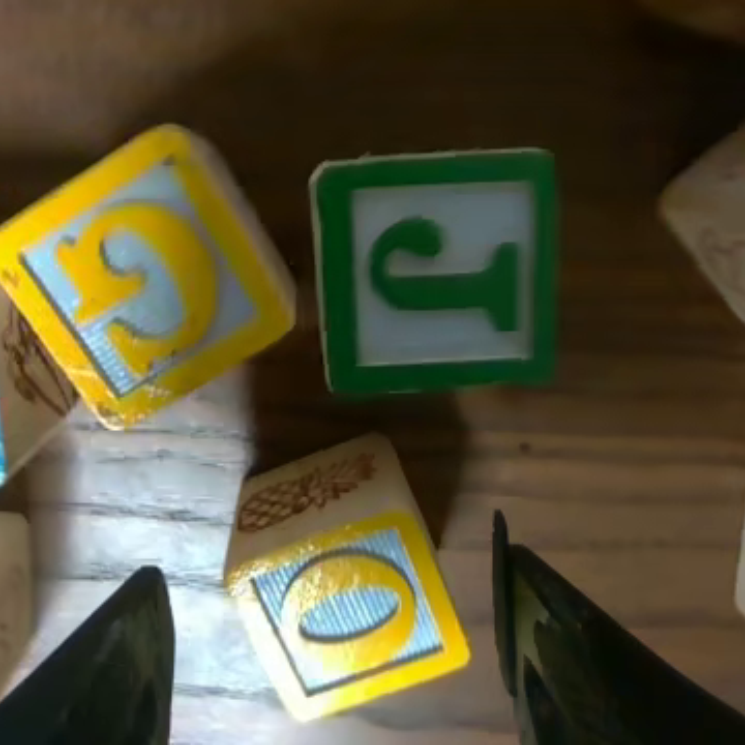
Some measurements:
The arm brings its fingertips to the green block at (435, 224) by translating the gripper 0.01 m to the right, 0.05 m up and 0.01 m forward.
